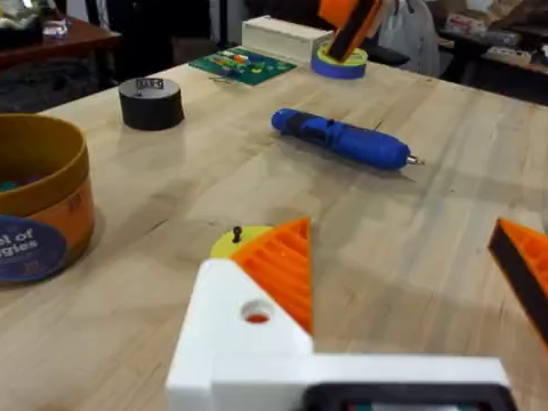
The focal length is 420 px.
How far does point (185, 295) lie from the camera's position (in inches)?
14.51

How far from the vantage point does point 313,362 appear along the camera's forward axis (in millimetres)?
102

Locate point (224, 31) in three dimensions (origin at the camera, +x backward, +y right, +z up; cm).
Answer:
(-274.9, -31.9, 113.3)

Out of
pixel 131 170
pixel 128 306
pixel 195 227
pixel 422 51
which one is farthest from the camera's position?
pixel 422 51

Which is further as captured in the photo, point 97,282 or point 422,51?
point 422,51

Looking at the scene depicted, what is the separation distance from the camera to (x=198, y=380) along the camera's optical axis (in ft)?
0.375

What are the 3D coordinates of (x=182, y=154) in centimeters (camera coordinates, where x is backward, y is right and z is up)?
(-56.5, -12.2, 6.8)

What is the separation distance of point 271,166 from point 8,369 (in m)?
0.355

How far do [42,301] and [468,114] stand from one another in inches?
28.87

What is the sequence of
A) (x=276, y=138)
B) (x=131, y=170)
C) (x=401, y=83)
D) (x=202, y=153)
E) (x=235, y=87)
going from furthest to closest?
(x=401, y=83) → (x=235, y=87) → (x=276, y=138) → (x=202, y=153) → (x=131, y=170)

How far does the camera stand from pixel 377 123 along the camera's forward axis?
696mm

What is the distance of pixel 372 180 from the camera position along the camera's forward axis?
543mm

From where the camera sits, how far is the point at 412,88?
33.76 inches

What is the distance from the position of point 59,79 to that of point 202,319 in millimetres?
3471

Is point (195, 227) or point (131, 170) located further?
point (131, 170)

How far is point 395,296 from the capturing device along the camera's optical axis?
38.0 centimetres

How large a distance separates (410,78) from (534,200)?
0.468 m

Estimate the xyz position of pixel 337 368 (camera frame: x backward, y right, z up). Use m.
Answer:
(-0.100, 0.015, -0.040)

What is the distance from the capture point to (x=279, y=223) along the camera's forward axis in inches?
17.99

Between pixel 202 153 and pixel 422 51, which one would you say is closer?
pixel 202 153

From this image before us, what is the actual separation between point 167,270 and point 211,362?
11.43 inches

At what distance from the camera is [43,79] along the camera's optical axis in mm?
3088

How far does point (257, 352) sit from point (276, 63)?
0.859 meters
